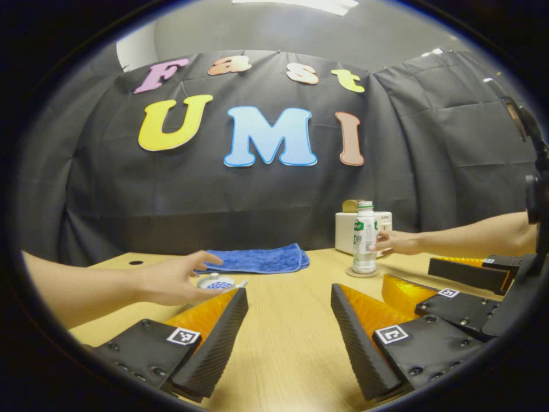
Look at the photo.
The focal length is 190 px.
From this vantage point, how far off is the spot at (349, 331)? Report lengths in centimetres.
Maybe 7.5 cm.
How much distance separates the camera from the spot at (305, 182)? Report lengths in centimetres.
Approximately 74.9 cm.
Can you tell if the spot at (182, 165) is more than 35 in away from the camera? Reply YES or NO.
NO
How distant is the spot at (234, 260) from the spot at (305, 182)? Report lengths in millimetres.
Best guess: 449 mm.
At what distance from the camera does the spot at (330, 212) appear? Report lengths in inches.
Its depth is about 29.9 in.
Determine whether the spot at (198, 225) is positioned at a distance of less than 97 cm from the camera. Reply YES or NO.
YES
